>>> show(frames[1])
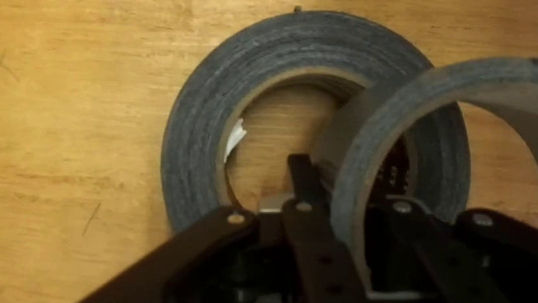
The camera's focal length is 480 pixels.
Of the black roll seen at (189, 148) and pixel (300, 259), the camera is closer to pixel (300, 259).
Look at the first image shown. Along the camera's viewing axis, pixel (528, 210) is 257 mm out.
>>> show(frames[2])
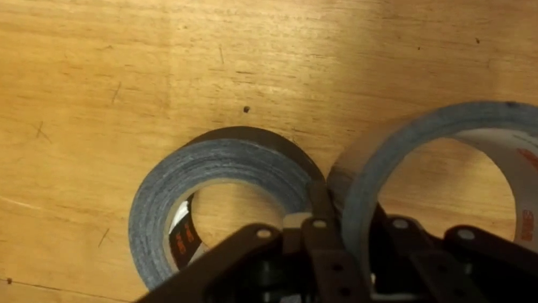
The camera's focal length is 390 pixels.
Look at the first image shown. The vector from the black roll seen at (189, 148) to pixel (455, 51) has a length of 148 mm.
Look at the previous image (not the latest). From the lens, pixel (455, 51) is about 249 mm away.
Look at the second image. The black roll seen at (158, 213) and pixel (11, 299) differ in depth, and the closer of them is the black roll seen at (158, 213).
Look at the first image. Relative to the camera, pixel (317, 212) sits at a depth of 128 mm.
